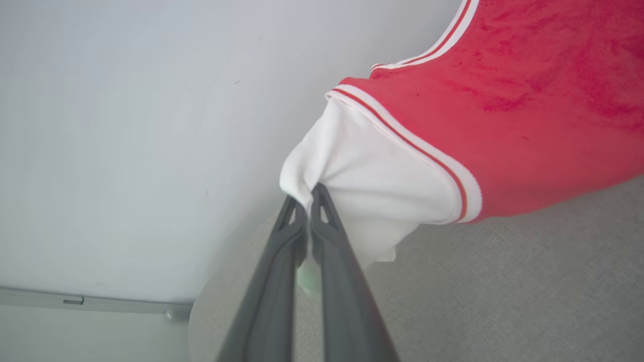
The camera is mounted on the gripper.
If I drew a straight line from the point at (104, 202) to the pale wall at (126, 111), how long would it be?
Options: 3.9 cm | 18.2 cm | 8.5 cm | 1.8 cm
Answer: 18.2 cm
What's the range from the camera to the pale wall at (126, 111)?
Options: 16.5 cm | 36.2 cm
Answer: 36.2 cm
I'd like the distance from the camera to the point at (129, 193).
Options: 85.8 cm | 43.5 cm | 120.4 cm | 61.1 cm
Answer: 43.5 cm
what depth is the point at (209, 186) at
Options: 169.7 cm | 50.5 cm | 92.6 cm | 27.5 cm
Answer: 50.5 cm
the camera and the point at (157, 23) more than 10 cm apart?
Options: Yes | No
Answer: Yes
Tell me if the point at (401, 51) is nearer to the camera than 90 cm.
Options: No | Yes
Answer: Yes
